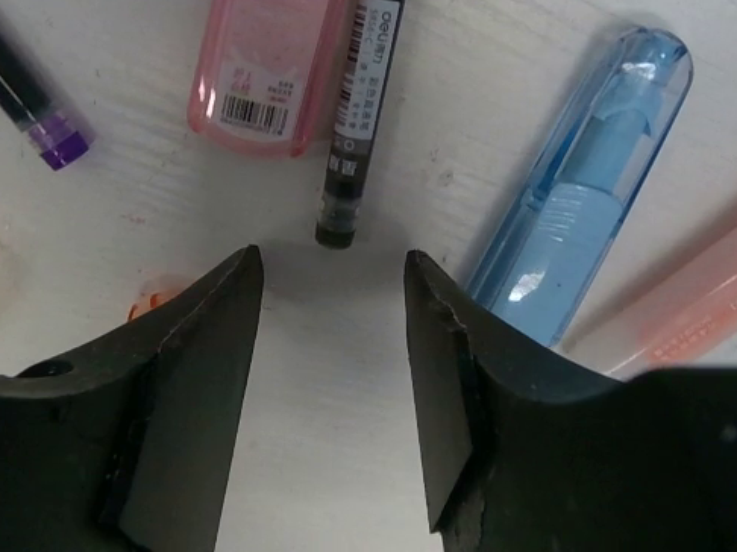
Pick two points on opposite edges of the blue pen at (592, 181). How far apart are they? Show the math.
Real span ≈ 2.5 cm
Edge pixels: (541, 153), (632, 203)
Span in pixels = √((632 − 541)² + (203 − 153)²) = 104 px
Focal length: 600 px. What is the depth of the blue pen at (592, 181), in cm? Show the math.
Depth = focal length × real span / span in pixels = 600 × 2.5 / 104 = 14.4 cm
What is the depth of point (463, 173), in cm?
14.6
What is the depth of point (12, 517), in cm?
4.8
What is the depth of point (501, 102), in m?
0.140
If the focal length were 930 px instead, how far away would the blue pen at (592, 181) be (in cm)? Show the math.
Depth = focal length × real span / span in pixels = 930 × 2.5 / 104 = 22.4 cm
